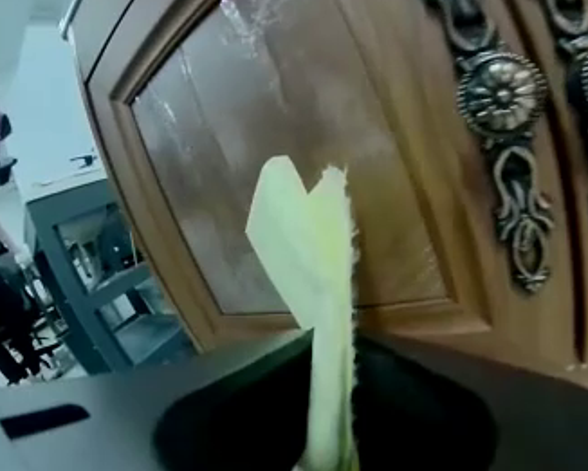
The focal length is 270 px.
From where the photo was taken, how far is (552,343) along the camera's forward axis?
80 millimetres

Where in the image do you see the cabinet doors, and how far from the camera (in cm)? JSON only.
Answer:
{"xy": [284, 89], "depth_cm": 10.4}

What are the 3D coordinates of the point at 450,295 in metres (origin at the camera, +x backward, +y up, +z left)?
(-0.102, -0.027, -0.064)

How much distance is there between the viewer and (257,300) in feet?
0.566

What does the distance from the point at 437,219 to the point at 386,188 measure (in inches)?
0.89

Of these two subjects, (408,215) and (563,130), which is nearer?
(563,130)

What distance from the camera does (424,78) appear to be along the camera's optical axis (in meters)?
0.073

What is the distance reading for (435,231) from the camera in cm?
9.4

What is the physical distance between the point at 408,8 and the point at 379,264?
10.1cm

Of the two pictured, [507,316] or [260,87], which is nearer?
[507,316]

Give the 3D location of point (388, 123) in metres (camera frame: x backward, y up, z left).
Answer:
(-0.087, 0.040, -0.033)

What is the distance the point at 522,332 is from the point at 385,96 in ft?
0.357

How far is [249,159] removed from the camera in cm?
13.1

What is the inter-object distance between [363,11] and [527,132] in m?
0.069

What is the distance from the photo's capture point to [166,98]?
14.7 cm

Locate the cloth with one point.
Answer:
(314, 269)

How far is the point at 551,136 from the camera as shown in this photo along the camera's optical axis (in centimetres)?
5.6

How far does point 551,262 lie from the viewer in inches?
2.80

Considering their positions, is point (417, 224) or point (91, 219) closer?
point (417, 224)
